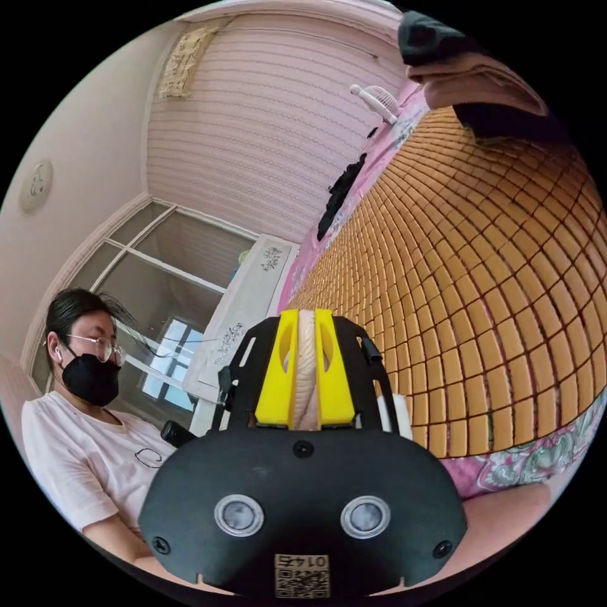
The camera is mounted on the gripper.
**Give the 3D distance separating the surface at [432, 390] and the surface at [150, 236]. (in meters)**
3.006 m

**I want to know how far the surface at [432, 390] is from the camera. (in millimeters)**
187 mm

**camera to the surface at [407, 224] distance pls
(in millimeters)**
365 mm

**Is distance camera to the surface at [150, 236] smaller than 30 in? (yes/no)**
no

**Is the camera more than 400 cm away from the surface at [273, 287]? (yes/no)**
no

